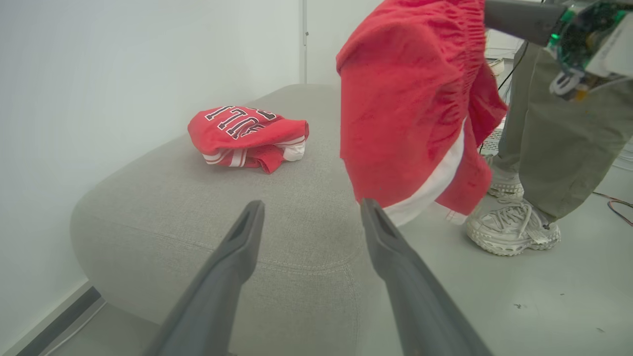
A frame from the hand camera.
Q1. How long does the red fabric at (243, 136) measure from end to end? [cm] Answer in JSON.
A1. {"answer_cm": 19.0}

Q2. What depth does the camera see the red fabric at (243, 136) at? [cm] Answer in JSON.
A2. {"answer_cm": 40.7}

